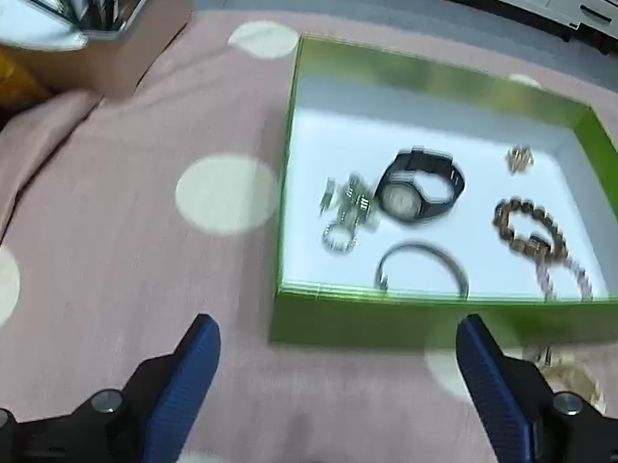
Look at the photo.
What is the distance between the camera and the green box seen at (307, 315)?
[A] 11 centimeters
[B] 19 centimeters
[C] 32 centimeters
B
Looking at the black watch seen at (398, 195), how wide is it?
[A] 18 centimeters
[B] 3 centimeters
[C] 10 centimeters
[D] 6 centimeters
D
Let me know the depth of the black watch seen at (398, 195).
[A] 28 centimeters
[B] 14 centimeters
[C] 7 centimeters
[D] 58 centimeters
A
